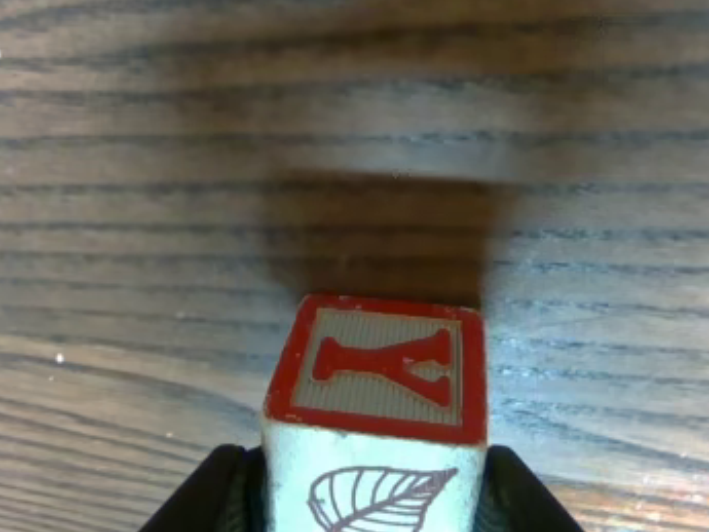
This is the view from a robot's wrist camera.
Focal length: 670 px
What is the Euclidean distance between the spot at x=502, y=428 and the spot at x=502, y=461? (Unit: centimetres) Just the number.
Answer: 3.7
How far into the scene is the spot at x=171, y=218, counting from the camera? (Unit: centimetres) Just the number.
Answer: 10.8
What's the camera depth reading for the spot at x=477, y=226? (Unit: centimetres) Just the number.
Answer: 10.1
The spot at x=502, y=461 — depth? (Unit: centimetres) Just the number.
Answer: 8.6
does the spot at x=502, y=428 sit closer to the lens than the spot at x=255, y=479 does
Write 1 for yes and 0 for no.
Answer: 0
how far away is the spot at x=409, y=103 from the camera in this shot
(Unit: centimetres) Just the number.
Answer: 9.3
